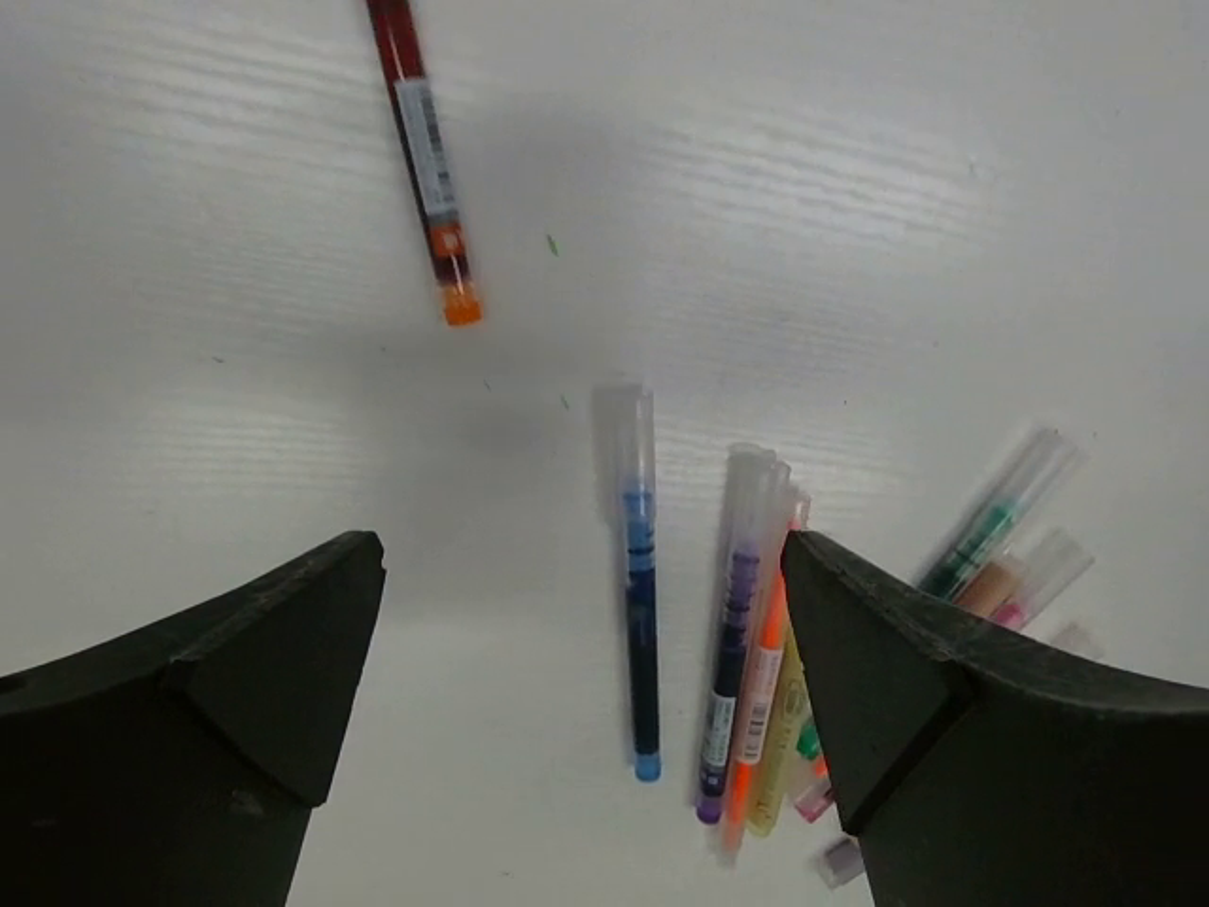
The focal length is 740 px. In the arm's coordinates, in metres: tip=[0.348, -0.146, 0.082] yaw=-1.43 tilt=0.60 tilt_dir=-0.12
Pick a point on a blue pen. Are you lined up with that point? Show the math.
Blue pen: at (635, 401)
Spot straight below the gripper: (548, 446)
Gap right in the picture ≈ 0.026 m
Gap up in the picture ≈ 0.012 m
Picture right, in the arm's axes = (cos(yaw), sin(yaw)) = (cos(-1.43), sin(-1.43)) = (0.140, -0.990)
Picture up, in the arm's axes = (-sin(yaw), cos(yaw)) = (0.990, 0.140)
Move = gap right × picture right + gap up × picture up = 0.026 × (0.140, -0.990) + 0.012 × (0.990, 0.140) = (0.016, -0.024) m
Target = tip + move = (0.348, -0.146) + (0.016, -0.024) = (0.364, -0.170) m
Length of the move = √(0.016² + (-0.024)²) = 0.029 m
Lined up (within 0.02 m)? 0.029 ≥ 0.02, so no
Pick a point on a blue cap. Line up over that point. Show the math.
Blue cap: at (648, 766)
Spot straight below the gripper: (548, 446)
Gap right in the picture ≈ 0.032 m
Gap up in the picture ≈ -0.119 m
Picture right, in the arm's axes = (cos(yaw), sin(yaw)) = (cos(-1.43), sin(-1.43)) = (0.140, -0.990)
Picture up, in the arm's axes = (-sin(yaw), cos(yaw)) = (0.990, 0.140)
Move = gap right × picture right + gap up × picture up = 0.032 × (0.140, -0.990) + (-0.119) × (0.990, 0.140) = (-0.113, -0.048) m
Target = tip + move = (0.348, -0.146) + (-0.113, -0.048) = (0.235, -0.194) m
Length of the move = √((-0.113)² + (-0.048)²) = 0.123 m
Lined up to begin with (within 0.02 m)? 0.123 ≥ 0.02, so no
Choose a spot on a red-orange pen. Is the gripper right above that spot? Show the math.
Red-orange pen: at (442, 199)
Spot straight below the gripper: (548, 446)
Gap right in the picture ≈ -0.024 m
Gap up in the picture ≈ 0.067 m
Picture right, in the arm's axes = (cos(yaw), sin(yaw)) = (cos(-1.43), sin(-1.43)) = (0.140, -0.990)
Picture up, in the arm's axes = (-sin(yaw), cos(yaw)) = (0.990, 0.140)
Move = gap right × picture right + gap up × picture up = -0.024 × (0.140, -0.990) + 0.067 × (0.990, 0.140) = (0.063, 0.033) m
Target = tip + move = (0.348, -0.146) + (0.063, 0.033) = (0.411, -0.113) m
Length of the move = √(0.063² + 0.033²) = 0.071 m
Lined up (within 0.02 m)? 0.071 ≥ 0.02, so no
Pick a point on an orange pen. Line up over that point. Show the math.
Orange pen: at (766, 666)
Spot straight below the gripper: (548, 446)
Gap right in the picture ≈ 0.071 m
Gap up in the picture ≈ -0.081 m
Picture right, in the arm's axes = (cos(yaw), sin(yaw)) = (cos(-1.43), sin(-1.43)) = (0.140, -0.990)
Picture up, in the arm's axes = (-sin(yaw), cos(yaw)) = (0.990, 0.140)
Move = gap right × picture right + gap up × picture up = 0.071 × (0.140, -0.990) + (-0.081) × (0.990, 0.140) = (-0.070, -0.082) m
Target = tip + move = (0.348, -0.146) + (-0.070, -0.082) = (0.278, -0.228) m
Length of the move = √((-0.070)² + (-0.082)²) = 0.108 m
Lined up to begin with (within 0.02 m)? 0.108 ≥ 0.02, so no
